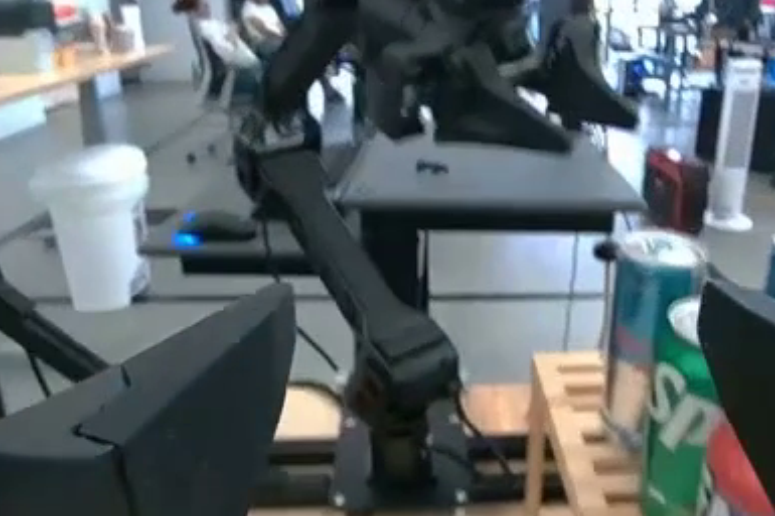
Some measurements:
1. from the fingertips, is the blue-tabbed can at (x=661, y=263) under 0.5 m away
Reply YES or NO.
YES
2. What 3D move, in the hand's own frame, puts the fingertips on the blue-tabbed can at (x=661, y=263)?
right 0.112 m, then down 0.110 m, then forward 0.235 m
